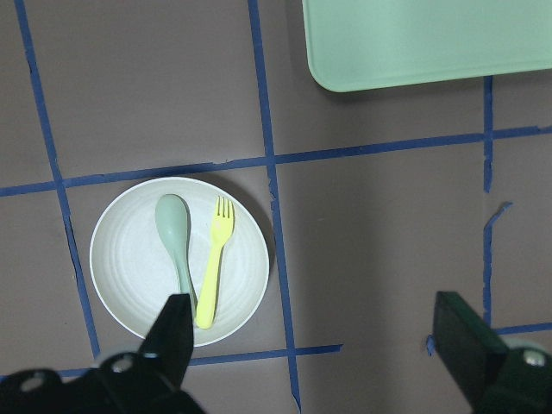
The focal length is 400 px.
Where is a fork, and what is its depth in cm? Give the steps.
Position in the image: (222, 219)
Edge pixels: (200, 327), (228, 199)
Span in pixels = sqrt((228 - 200)^2 + (327 - 199)^2) = 131 px
Real span: about 15.4 cm
Distance from the camera = focal length * real span / span in pixels = 400 * 15.4 / 131 = 47.0 cm
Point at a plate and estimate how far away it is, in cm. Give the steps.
Position in the image: (133, 271)
Edge pixels: (91, 246), (267, 273)
Span in pixels = sqrt((267 - 91)^2 + (273 - 246)^2) = 178 px
Real span: about 19.5 cm
Distance from the camera = focal length * real span / span in pixels = 400 * 19.5 / 178 = 43.8 cm
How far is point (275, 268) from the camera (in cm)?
47.1
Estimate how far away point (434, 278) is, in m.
0.471
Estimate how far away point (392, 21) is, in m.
0.408
